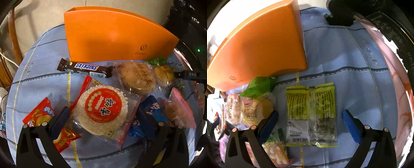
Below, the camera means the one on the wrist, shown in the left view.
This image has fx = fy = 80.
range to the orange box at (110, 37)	131 millimeters
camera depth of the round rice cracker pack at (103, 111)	92 millimeters
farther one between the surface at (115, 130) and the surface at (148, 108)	The surface at (148, 108)
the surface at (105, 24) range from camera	105 millimeters
